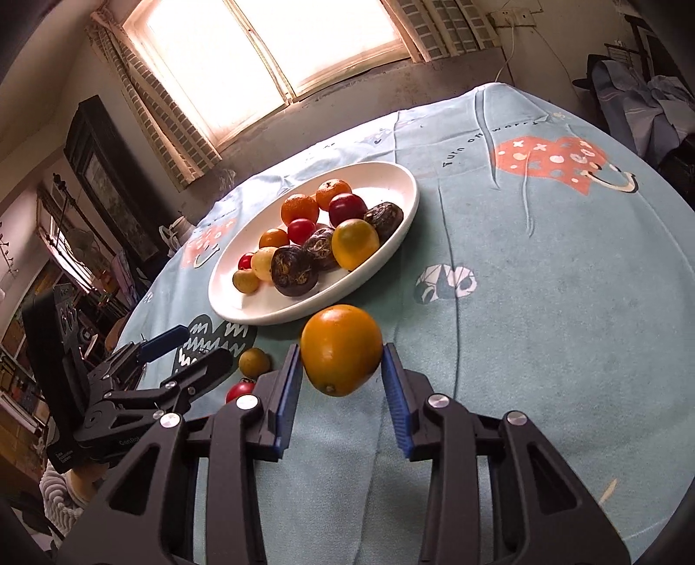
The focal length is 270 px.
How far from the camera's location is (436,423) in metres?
0.07

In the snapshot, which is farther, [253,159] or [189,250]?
[253,159]

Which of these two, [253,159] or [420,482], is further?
[253,159]

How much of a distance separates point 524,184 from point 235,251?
350 mm

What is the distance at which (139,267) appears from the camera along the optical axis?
64.27 inches

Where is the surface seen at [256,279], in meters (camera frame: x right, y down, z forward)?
(-0.094, -0.005, 0.276)

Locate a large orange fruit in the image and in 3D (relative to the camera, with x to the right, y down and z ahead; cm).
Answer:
[341, 348], at (-0.1, 2.5, 10.3)

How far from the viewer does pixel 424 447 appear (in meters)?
0.06

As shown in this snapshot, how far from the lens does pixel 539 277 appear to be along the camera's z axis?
0.13 metres

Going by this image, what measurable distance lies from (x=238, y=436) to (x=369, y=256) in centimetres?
16.7

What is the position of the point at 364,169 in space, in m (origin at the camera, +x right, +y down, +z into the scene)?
(0.027, -0.150, 0.326)

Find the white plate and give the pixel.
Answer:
[404,217]

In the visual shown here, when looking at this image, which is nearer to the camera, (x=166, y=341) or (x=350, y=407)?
(x=350, y=407)

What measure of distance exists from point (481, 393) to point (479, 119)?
1.317 feet

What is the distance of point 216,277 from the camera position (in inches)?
11.80

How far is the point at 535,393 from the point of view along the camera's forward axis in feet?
0.32

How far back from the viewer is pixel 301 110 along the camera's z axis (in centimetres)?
97.9

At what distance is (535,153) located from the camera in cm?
20.4

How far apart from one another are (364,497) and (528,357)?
0.11 meters
